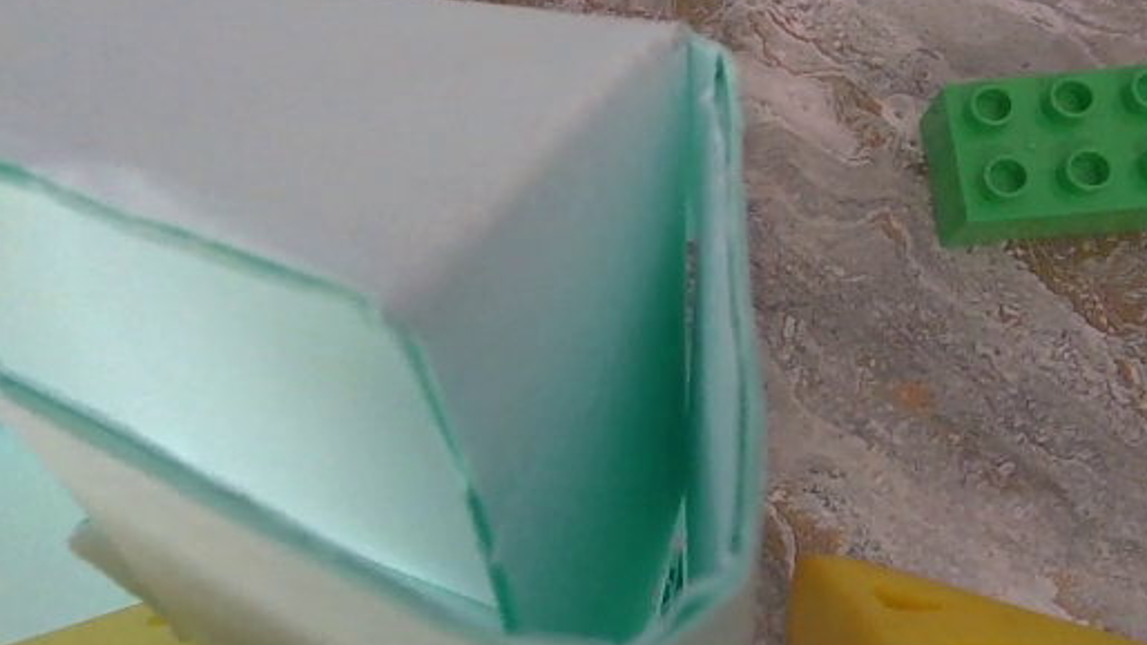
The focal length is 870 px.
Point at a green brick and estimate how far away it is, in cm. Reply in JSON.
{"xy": [1038, 152], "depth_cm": 18.2}
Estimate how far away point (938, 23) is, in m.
0.213
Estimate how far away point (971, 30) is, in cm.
21.1
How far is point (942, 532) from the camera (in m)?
0.184
